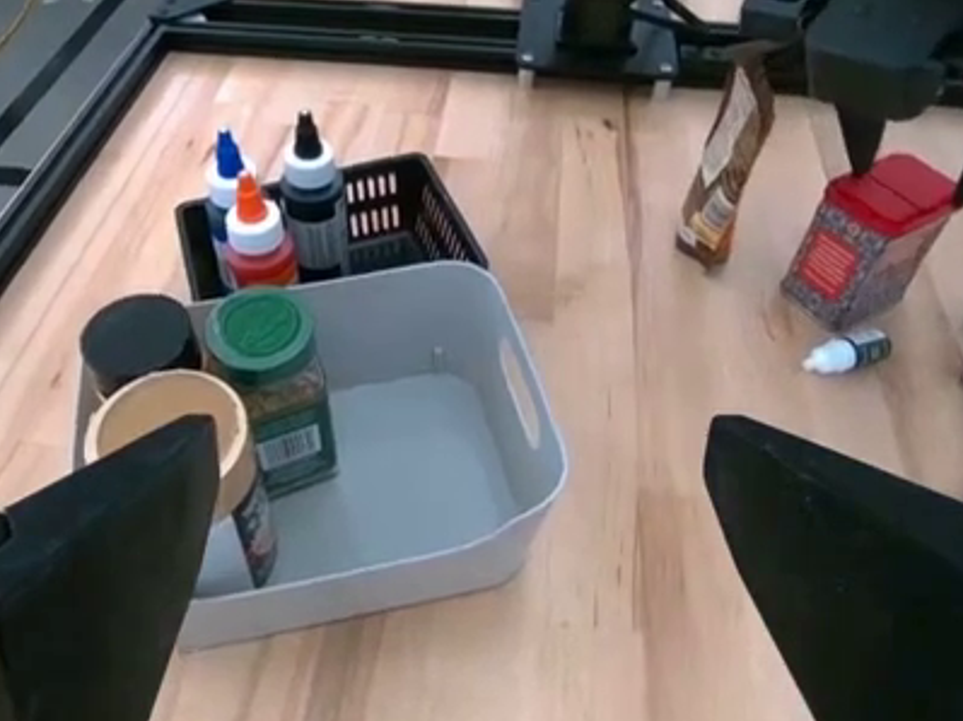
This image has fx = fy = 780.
> Which is nearest the camera out of the black-lidded jar at pixel (136, 338) and the grey rectangular plastic bin at pixel (404, 534)? Use a full sentence.
Between the black-lidded jar at pixel (136, 338) and the grey rectangular plastic bin at pixel (404, 534), the one that comes first in depth is the black-lidded jar.
> What's the black-lidded jar at pixel (136, 338)'s width in centimetres? Use a full sentence.
The breadth of the black-lidded jar at pixel (136, 338) is about 4.2 cm.
